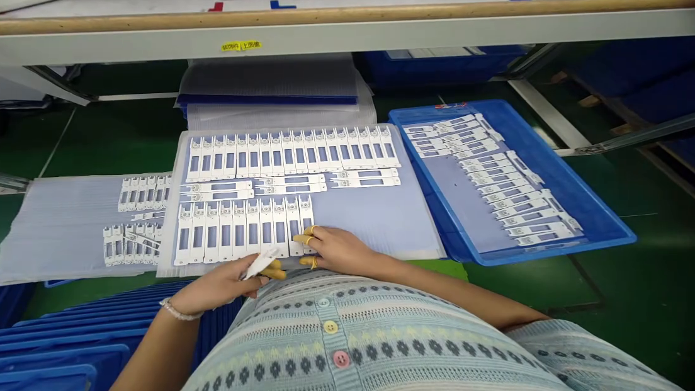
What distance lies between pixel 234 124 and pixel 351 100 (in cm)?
33.6

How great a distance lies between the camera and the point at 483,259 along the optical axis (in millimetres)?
503

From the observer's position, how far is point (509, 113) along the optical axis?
2.304 feet

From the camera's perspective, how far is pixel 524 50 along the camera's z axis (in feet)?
3.013

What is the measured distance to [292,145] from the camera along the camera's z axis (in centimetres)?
41.7

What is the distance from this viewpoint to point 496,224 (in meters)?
0.630

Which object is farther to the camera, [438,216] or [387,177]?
[438,216]

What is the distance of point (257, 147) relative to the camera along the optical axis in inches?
15.45

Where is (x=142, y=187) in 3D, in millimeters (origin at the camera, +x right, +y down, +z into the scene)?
(-631, -31, 469)

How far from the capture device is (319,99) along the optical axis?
0.528 metres

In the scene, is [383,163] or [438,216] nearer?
[383,163]

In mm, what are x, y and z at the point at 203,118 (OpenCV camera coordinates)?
(-369, -267, 420)

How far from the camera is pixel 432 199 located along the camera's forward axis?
0.558m

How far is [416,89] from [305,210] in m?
0.971

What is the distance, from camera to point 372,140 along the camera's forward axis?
47.3 centimetres

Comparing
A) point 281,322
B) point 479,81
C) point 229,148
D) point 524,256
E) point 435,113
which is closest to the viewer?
point 281,322

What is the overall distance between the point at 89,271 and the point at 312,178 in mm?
689

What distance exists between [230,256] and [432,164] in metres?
0.620

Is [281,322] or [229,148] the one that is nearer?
[281,322]

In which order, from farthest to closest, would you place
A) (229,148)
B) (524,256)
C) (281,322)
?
(524,256)
(229,148)
(281,322)

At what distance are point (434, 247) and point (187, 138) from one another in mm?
597

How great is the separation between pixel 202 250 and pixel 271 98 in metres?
0.526

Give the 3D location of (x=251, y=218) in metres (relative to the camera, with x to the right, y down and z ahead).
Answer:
(-0.183, 0.059, 0.347)
